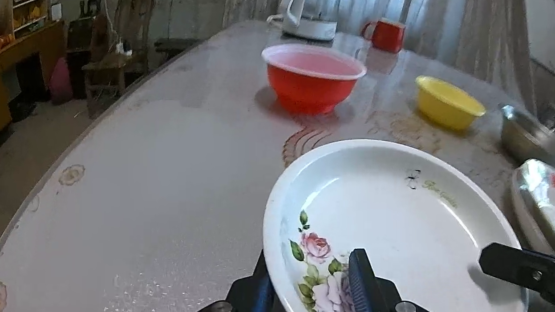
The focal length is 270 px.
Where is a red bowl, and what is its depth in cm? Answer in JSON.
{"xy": [313, 78], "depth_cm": 24.8}
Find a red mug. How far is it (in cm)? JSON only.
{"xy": [386, 33], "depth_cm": 65.3}
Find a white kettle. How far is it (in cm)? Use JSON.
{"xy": [310, 6], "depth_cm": 54.5}
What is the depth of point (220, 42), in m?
0.47
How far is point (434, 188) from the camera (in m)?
0.18
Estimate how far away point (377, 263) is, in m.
0.14
